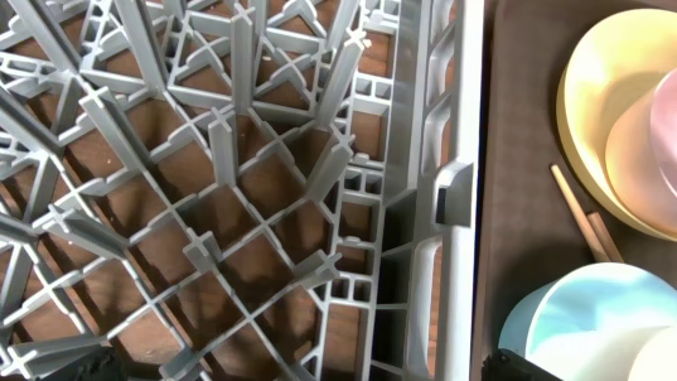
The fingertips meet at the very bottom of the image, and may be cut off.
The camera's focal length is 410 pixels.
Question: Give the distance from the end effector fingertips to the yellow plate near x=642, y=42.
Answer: The gap is 38.7 centimeters.

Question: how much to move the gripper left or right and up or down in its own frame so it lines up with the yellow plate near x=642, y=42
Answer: It's 26.5 centimeters right and 6.3 centimeters up in the gripper's frame.

